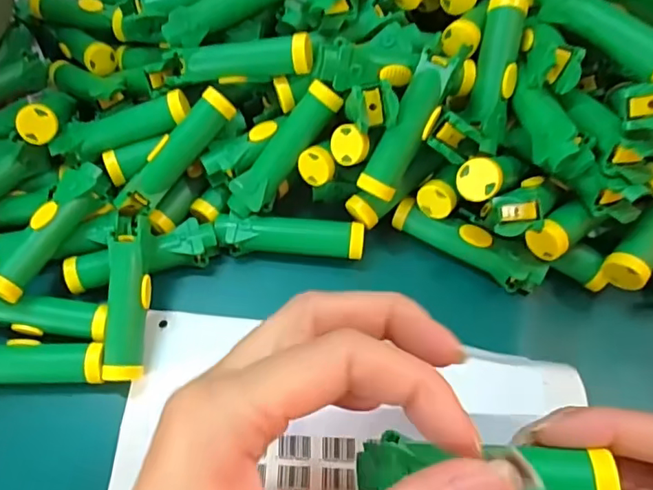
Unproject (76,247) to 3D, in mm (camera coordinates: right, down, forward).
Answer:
(-137, 1, 281)

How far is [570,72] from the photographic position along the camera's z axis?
0.27 meters

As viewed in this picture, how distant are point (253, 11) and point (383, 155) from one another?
0.12m

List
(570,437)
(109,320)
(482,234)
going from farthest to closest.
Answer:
(482,234) > (109,320) > (570,437)

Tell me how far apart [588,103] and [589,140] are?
0.03 m

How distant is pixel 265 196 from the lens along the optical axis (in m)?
0.29

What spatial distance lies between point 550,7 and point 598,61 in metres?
0.04

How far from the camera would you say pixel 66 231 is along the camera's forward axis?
10.70 inches

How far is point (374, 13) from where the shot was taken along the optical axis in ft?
0.96

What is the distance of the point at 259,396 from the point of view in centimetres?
13.8

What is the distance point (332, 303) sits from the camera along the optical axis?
0.17 m

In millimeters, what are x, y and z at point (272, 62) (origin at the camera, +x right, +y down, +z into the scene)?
(-30, -102, 295)

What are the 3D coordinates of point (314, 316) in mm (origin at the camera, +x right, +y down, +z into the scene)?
(-4, 23, 171)

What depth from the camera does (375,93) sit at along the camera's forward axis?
25.6 cm

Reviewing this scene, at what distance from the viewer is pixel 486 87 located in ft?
0.92

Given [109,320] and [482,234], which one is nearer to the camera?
[109,320]

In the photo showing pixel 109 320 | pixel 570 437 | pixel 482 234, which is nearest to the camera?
pixel 570 437

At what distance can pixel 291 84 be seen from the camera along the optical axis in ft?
0.93

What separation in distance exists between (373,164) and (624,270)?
0.13 meters

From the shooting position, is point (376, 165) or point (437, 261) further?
point (437, 261)

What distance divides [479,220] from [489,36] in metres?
0.10

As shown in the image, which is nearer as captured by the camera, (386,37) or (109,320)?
(109,320)

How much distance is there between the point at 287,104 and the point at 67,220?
132mm
